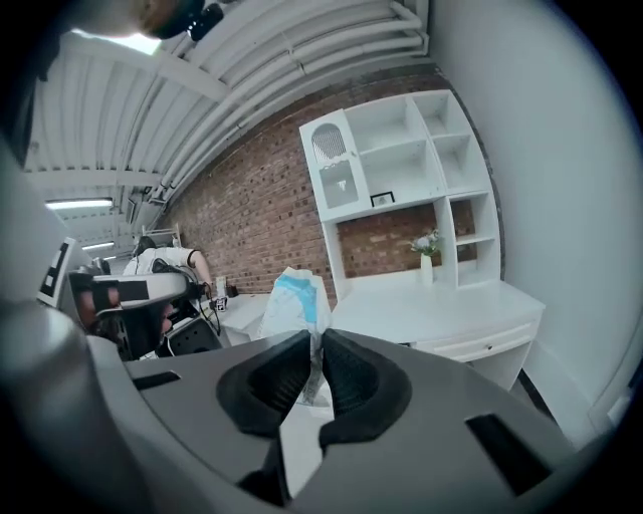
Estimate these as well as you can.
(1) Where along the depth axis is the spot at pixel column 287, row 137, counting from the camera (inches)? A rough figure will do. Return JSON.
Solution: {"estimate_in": 46}
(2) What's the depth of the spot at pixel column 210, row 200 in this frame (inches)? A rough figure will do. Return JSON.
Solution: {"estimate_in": 65}
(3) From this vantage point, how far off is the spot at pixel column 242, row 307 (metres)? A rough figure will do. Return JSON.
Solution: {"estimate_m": 1.19}
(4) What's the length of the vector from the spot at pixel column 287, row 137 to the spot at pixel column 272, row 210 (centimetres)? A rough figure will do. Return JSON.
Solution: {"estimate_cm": 70}
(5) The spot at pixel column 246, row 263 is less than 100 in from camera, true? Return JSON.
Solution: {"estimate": true}
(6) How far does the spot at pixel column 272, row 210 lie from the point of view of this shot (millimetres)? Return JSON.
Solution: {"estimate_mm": 1331}
